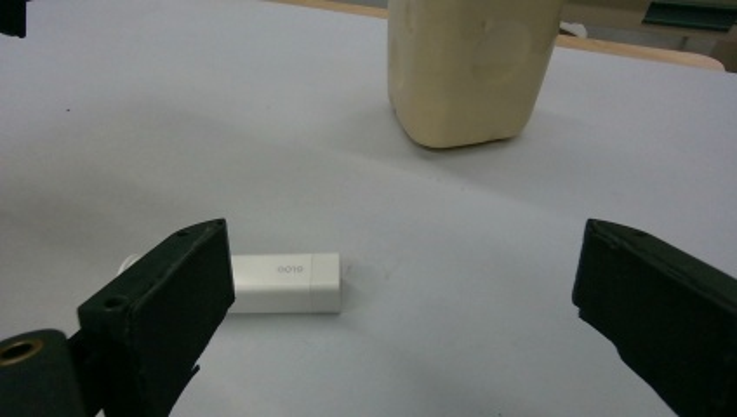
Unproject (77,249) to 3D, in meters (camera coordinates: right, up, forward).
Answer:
(-0.148, -0.021, 0.191)

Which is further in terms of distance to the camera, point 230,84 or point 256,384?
point 230,84

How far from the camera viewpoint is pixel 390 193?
21.4 cm

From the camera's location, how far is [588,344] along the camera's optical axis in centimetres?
14.8

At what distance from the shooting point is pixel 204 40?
1.292 feet

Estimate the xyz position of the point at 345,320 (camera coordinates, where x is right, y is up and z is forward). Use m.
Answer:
(-0.009, -0.047, 0.158)

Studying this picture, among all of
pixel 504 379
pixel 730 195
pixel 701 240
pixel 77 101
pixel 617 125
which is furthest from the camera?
pixel 77 101

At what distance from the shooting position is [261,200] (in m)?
0.21

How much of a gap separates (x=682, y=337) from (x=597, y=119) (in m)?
0.24

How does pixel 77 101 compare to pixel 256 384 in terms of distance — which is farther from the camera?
pixel 77 101

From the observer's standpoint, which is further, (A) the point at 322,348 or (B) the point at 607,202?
(B) the point at 607,202

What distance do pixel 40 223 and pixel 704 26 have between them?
153.5cm

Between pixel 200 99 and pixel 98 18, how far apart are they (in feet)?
0.94

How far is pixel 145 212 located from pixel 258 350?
113 mm

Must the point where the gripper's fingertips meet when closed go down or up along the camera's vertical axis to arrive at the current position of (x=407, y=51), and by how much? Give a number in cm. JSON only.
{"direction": "up", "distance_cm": 9.3}

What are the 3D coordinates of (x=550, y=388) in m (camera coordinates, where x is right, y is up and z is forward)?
(0.066, -0.066, 0.136)

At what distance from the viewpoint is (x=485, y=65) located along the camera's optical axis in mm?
199

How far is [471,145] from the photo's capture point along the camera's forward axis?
24.7 centimetres

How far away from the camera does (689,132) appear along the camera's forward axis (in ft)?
0.82

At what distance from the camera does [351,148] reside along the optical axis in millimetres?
247

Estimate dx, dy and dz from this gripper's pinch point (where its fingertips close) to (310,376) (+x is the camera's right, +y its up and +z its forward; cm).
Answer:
(-3.0, -5.7, 3.0)

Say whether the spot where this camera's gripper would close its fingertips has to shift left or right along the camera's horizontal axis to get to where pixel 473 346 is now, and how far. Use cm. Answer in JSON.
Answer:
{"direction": "right", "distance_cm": 3.3}

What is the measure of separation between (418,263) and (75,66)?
0.38 m

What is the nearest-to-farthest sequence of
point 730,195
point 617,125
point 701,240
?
point 701,240
point 730,195
point 617,125

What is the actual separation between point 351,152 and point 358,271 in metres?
0.10

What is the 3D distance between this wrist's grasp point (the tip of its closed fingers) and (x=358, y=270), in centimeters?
7.0

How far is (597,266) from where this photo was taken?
3.36 inches
